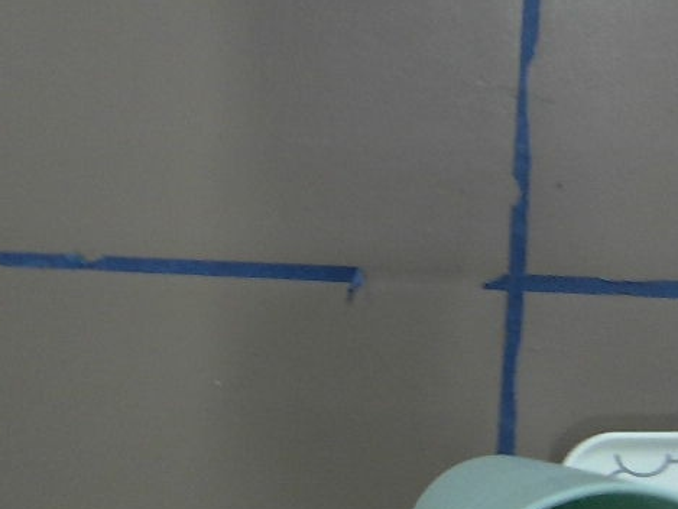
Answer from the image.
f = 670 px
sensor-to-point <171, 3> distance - 44 centimeters
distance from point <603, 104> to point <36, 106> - 36 centimeters
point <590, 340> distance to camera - 37 centimeters
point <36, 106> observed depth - 45 centimeters
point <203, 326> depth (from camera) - 41 centimeters
